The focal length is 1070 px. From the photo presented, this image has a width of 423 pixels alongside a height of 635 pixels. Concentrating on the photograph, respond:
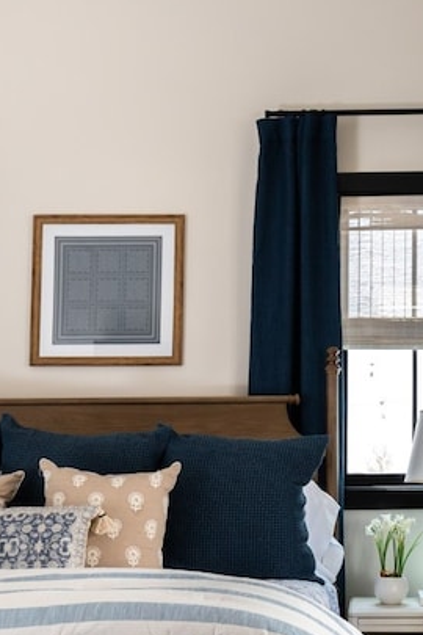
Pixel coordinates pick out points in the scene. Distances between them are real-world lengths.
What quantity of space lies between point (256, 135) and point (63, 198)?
32.3 inches

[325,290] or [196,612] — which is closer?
[196,612]

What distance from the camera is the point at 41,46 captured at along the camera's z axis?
4491 millimetres

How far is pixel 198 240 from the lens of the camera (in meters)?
4.33

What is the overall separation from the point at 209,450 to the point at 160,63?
171cm

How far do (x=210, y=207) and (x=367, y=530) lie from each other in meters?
1.43

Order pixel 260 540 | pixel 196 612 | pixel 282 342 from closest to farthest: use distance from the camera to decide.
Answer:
pixel 196 612 → pixel 260 540 → pixel 282 342

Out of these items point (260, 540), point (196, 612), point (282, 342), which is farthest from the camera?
point (282, 342)

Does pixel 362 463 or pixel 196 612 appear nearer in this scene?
pixel 196 612

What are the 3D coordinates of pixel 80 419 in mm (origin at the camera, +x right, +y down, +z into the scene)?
(-501, 393, 4114)

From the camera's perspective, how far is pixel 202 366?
13.9ft

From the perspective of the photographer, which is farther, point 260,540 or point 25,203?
point 25,203

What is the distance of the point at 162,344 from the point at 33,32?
55.0 inches

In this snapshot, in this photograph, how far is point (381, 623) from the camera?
12.2ft

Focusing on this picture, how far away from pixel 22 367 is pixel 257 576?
147 cm

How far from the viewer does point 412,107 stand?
431 centimetres

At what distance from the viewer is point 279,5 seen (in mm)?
4411

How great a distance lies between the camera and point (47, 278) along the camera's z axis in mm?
4353

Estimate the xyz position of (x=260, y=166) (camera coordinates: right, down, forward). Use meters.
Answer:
(0.20, -0.59, 4.25)

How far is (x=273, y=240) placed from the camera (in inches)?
165

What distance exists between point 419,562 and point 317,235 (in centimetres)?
135

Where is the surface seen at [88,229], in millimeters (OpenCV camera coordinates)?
(-493, -350, 4365)

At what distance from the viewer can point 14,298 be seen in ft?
14.4
